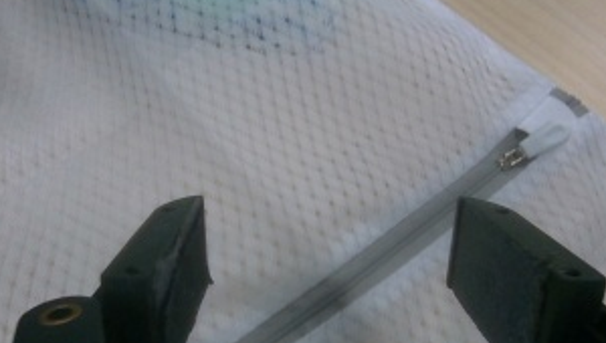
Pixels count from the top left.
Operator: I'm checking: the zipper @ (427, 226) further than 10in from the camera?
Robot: No
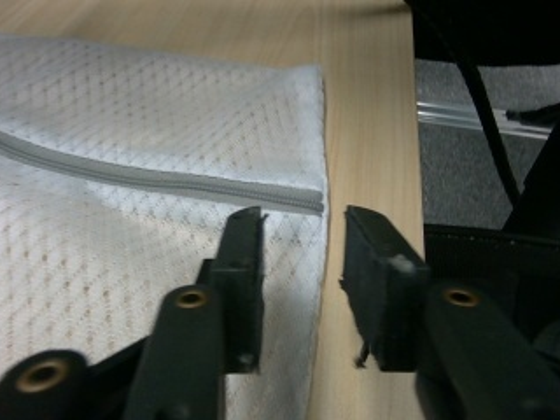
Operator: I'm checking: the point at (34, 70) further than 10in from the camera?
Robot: No
